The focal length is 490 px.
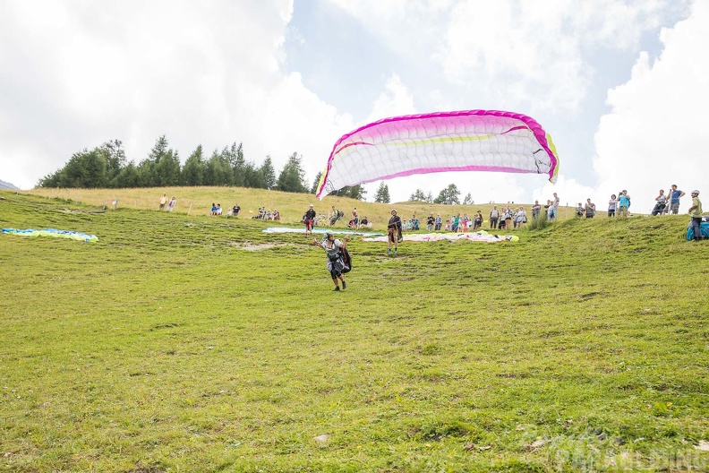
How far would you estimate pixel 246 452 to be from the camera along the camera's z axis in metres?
6.11

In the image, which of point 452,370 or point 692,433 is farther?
point 452,370

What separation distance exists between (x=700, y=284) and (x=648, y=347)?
6.05m

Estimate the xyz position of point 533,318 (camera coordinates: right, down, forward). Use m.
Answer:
(4.18, 1.92, 11.55)

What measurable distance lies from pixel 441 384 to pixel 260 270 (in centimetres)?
1528

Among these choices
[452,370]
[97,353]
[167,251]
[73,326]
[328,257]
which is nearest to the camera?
[452,370]

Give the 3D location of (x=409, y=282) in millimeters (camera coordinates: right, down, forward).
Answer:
(2094, 1754, 18781)

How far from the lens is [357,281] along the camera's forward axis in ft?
64.1

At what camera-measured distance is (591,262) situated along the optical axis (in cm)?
1903

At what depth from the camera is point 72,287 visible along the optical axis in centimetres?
1811

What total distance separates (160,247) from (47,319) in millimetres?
13367

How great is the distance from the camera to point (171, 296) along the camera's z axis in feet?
56.9

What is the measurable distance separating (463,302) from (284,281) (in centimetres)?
802

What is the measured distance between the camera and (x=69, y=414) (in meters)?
7.90

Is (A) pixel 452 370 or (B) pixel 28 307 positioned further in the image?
(B) pixel 28 307

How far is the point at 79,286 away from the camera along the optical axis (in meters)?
18.3

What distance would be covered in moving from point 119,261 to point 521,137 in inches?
732

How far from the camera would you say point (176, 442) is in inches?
263

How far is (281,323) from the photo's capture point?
13.5 m

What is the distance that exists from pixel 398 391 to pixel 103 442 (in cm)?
430

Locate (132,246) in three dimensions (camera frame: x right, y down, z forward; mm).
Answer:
(-12130, 561, 26922)

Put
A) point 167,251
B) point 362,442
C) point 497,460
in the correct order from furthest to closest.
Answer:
point 167,251 > point 362,442 > point 497,460

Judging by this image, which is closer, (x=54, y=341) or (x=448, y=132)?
(x=54, y=341)
